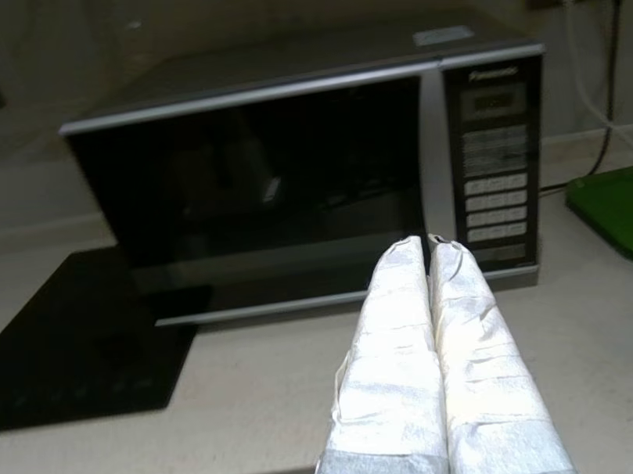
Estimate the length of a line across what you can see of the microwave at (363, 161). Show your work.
Real span: about 45.9 cm
Opposite edges: (95, 197), (538, 139)
Apparent span = sqrt((538 - 95)^2 + (197 - 139)^2) = 447 px
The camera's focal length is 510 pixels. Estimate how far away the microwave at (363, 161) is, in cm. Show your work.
Distance from the camera = focal length * real span / apparent span = 510 * 45.9 / 447 = 52.4 cm
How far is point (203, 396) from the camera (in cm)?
55.5
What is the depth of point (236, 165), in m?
0.519
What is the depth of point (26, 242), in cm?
94.2
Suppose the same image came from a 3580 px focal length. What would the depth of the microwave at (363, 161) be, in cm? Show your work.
Distance from the camera = focal length * real span / apparent span = 3580 * 45.9 / 447 = 367.6 cm
